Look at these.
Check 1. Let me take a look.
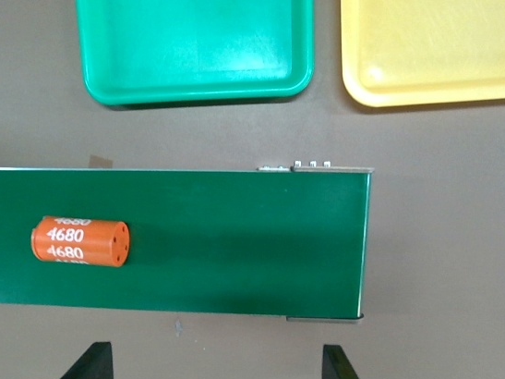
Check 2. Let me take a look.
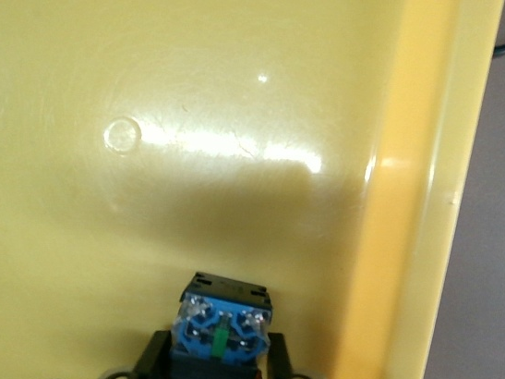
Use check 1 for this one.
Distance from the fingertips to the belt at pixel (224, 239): 21 centimetres.
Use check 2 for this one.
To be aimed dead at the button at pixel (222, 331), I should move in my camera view up.
